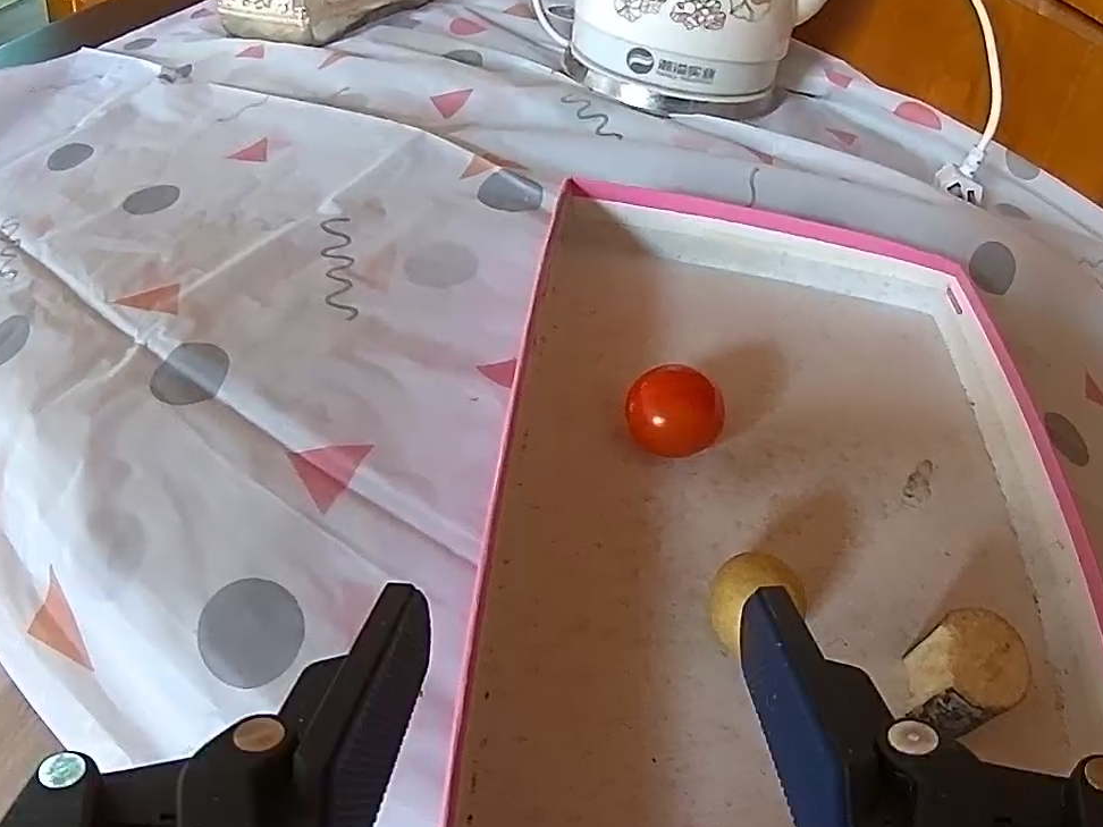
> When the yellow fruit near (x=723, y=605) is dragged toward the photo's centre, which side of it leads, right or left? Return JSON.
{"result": "left"}
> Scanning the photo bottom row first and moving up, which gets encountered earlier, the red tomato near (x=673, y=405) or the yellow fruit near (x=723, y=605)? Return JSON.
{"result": "the yellow fruit"}
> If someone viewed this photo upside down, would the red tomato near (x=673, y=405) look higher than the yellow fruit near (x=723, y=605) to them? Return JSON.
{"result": "no"}
